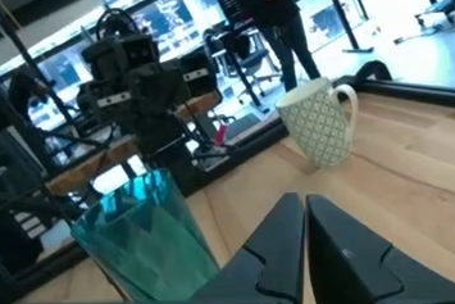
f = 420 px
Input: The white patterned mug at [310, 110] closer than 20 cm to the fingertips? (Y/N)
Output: N
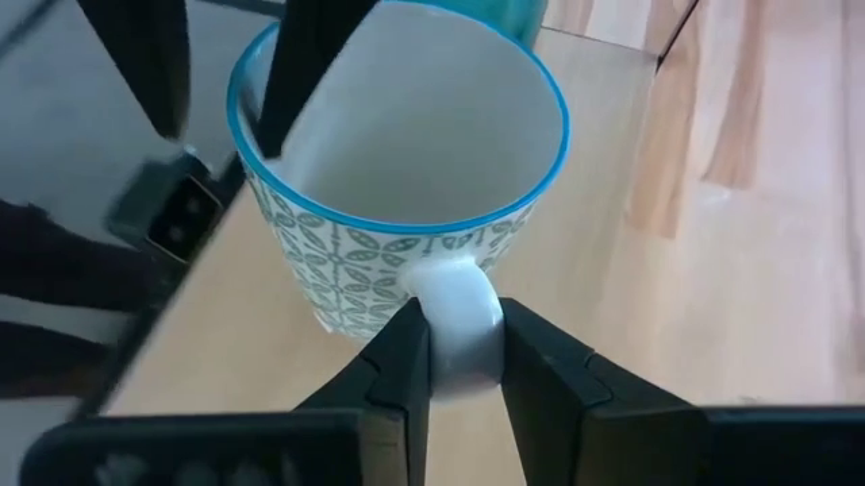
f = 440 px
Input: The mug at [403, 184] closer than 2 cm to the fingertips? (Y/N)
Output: N
